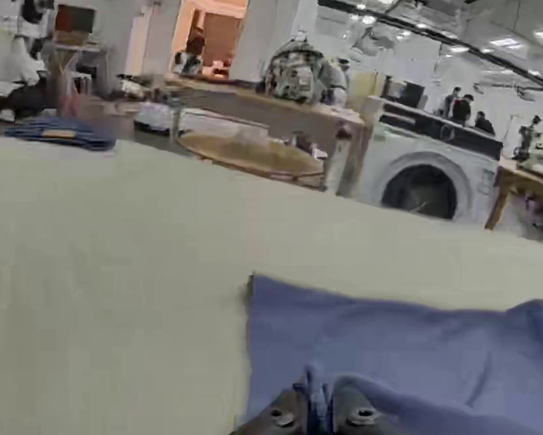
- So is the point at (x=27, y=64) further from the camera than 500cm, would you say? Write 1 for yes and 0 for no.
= 0
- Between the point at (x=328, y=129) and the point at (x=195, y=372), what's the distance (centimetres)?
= 140.4
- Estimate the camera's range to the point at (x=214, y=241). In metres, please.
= 0.601
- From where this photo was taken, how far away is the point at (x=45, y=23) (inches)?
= 117.4
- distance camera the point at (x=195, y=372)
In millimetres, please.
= 338
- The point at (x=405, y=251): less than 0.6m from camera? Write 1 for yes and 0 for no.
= 0
